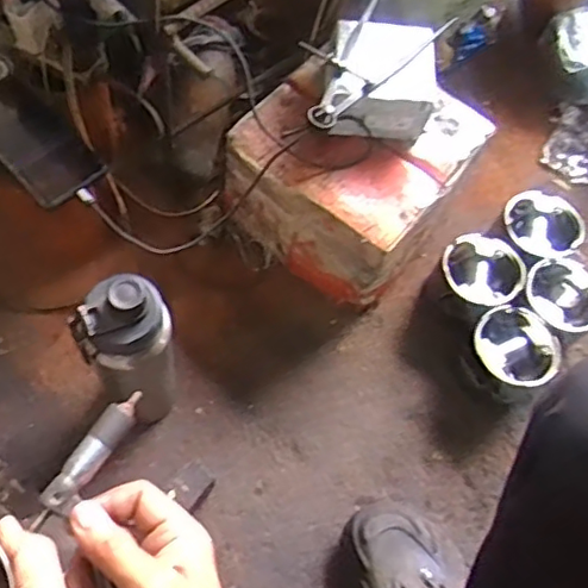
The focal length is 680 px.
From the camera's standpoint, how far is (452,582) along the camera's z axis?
69.1cm

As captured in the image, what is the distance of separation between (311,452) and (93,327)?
1.090 ft

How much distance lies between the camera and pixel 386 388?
816 mm

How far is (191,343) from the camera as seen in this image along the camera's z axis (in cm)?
80.9

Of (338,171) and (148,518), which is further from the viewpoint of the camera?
(338,171)

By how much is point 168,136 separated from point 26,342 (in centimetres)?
29.5

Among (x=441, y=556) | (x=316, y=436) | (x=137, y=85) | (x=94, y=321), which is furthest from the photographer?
(x=137, y=85)

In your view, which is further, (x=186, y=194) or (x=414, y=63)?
(x=186, y=194)

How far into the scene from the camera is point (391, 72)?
736 mm

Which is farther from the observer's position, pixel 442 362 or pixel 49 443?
pixel 442 362

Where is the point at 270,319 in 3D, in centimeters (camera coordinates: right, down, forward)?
(-3.1, 3.0, 84.1)

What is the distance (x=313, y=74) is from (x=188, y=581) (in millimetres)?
573

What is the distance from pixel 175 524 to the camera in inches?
14.98

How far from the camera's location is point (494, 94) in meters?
1.026

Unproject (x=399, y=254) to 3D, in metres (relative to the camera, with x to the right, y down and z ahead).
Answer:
(0.115, -0.046, 0.777)

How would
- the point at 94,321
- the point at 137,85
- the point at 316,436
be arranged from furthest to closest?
the point at 137,85 → the point at 316,436 → the point at 94,321

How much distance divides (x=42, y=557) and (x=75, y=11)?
461mm

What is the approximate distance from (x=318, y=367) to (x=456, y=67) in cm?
51.7

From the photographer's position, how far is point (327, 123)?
0.666m

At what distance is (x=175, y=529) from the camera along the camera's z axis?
1.242 ft

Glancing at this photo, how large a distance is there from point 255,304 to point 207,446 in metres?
0.185

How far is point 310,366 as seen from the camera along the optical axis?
821 mm

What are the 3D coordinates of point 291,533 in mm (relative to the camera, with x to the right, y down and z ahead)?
(-6, 253, 739)
